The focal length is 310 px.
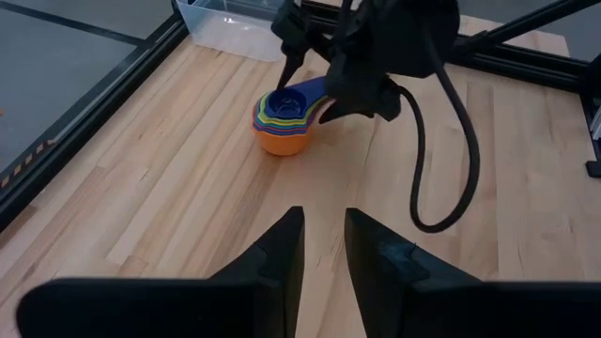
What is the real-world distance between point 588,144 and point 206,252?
0.593 metres

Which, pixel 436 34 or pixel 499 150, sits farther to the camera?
pixel 499 150

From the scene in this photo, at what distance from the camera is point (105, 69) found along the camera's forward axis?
5.977 feet

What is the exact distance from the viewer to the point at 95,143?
43.2 cm

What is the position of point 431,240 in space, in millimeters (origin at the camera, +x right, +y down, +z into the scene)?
(160, 85, 376)

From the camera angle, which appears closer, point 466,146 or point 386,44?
point 386,44

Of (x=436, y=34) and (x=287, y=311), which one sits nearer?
(x=287, y=311)

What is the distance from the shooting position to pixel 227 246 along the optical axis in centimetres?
36.1

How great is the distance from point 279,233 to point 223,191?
33.4 cm

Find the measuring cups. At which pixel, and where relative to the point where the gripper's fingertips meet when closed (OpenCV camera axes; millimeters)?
[285, 118], offset (-31, -86, 275)

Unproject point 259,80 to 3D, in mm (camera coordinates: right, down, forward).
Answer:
(-74, -158, 523)

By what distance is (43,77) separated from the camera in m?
1.752

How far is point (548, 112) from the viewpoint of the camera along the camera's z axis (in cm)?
51.1

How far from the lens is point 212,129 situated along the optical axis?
0.457 metres

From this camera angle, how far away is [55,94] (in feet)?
5.534

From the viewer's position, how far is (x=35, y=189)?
0.382 metres

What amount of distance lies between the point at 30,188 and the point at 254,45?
384mm

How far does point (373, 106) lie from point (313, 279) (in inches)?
7.90
